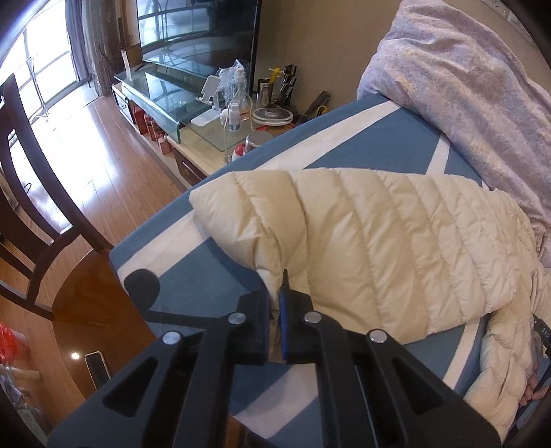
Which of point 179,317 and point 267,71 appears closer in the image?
point 179,317

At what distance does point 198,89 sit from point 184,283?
1.005m

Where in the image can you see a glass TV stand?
[165,99]

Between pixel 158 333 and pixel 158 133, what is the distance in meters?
1.147

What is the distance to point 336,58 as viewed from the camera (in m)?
0.497

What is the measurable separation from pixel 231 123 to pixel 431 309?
0.669m

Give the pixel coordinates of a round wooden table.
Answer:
(93, 299)

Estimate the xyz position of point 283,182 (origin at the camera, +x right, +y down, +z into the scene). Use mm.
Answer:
(6, -31, 152)

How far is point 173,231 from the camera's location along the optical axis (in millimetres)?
146

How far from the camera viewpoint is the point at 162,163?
1.221 m

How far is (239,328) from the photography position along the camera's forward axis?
0.073 m

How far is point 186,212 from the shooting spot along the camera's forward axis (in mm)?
155

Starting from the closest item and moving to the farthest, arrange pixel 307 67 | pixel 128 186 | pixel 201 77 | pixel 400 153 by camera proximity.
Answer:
pixel 400 153 < pixel 307 67 < pixel 201 77 < pixel 128 186

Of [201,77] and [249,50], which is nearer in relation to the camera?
[249,50]

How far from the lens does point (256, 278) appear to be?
0.136 meters

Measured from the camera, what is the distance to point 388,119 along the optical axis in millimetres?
284

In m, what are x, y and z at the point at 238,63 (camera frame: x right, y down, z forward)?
(-0.120, -0.540, 0.550)

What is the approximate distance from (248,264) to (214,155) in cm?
69.3

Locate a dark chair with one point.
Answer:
(31,192)

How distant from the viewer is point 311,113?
67.9 cm
